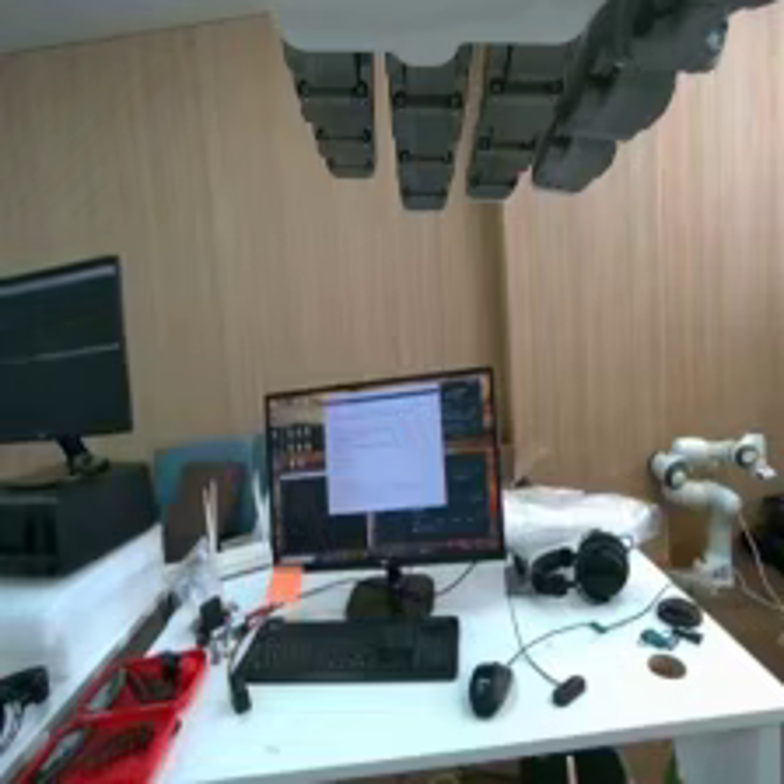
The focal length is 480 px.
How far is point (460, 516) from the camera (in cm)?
106.6
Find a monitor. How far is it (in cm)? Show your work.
Pixel: (393, 474)
Edges: (272, 492), (498, 469)
Size in pixels = √((498 - 272)² + (492 - 469)²) = 227 px
Real size ≈ 52.7 cm
Distance from the camera = focal length × real size / size in pixels = 480 × 52.7 / 227 = 111.4 cm
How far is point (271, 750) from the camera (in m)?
0.763
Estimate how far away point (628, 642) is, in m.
0.894
